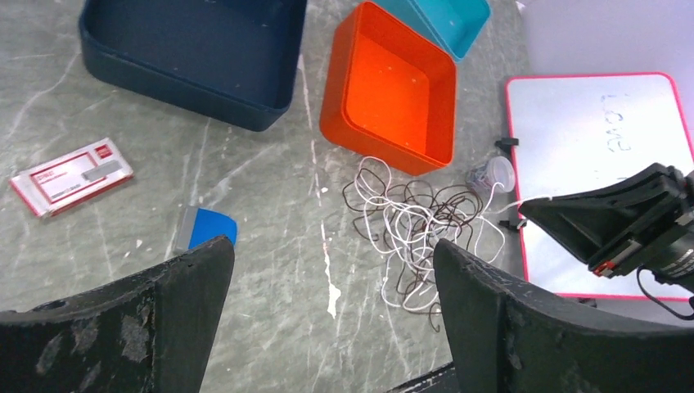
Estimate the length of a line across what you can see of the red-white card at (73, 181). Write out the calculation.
Physical size ≈ 3.9 cm
Edges: (62, 156), (82, 201)
Size in the image = √((82 - 62)² + (201 - 156)²) = 49 px
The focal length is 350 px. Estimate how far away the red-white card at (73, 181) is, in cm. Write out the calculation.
Depth = focal length × physical size / size in the image = 350 × 3.9 / 49 = 27.9 cm
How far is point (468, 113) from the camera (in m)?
0.633
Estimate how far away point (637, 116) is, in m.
0.637
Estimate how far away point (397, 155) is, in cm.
46.3
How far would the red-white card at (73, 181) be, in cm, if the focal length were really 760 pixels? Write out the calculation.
Depth = focal length × physical size / size in the image = 760 × 3.9 / 49 = 60.5 cm
